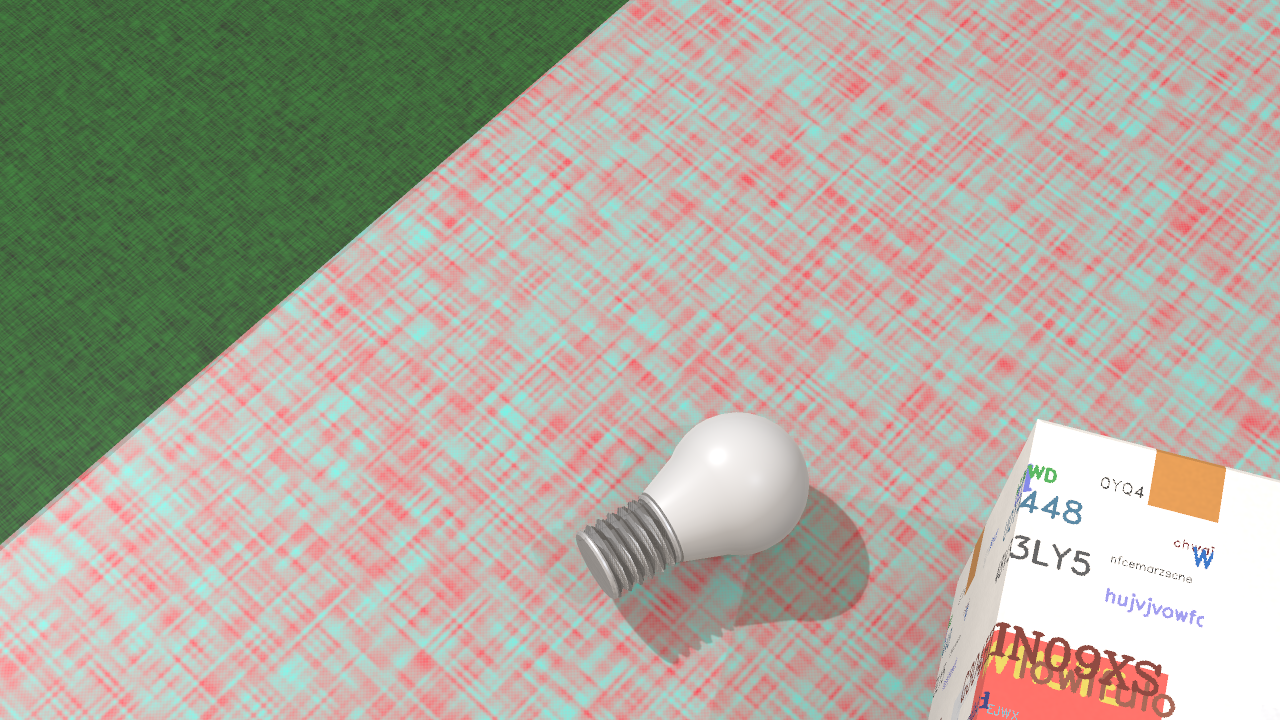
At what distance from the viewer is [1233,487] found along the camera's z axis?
0.885 feet

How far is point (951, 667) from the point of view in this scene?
308mm

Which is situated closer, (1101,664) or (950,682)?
(1101,664)

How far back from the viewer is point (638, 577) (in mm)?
322

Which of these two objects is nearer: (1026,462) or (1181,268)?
(1026,462)

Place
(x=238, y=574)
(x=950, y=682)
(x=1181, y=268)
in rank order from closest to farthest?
(x=950, y=682)
(x=238, y=574)
(x=1181, y=268)

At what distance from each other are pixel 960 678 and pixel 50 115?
117.9cm

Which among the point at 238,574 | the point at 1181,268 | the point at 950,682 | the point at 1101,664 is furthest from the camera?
the point at 1181,268

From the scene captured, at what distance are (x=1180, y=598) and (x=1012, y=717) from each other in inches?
1.20

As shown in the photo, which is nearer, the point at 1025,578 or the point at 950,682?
the point at 1025,578

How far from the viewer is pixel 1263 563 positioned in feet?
0.87

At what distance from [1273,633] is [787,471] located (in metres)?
0.09

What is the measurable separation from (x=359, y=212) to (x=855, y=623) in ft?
3.34

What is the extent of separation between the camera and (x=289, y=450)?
1.141 feet

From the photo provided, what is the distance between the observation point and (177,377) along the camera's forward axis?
125.3cm

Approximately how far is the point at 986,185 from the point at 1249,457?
0.244ft

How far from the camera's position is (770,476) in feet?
1.05

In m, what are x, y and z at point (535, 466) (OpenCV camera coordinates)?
(-0.019, 0.020, 0.347)

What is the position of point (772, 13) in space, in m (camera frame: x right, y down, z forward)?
(0.028, -0.073, 0.395)

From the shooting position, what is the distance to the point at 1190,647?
0.26 metres

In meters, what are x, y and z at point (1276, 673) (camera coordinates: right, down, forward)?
(0.088, 0.043, 0.257)

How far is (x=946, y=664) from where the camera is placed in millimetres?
318

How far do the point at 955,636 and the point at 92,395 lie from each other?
102.1 centimetres
